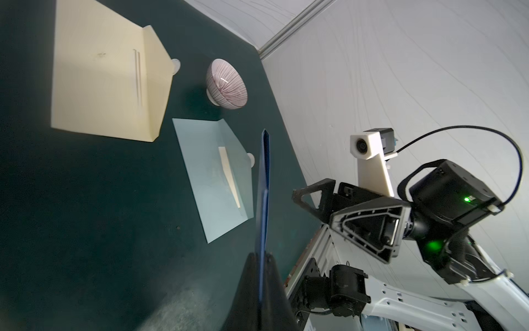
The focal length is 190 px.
The distance from the fingertips to the light blue envelope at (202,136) is 0.386 metres.
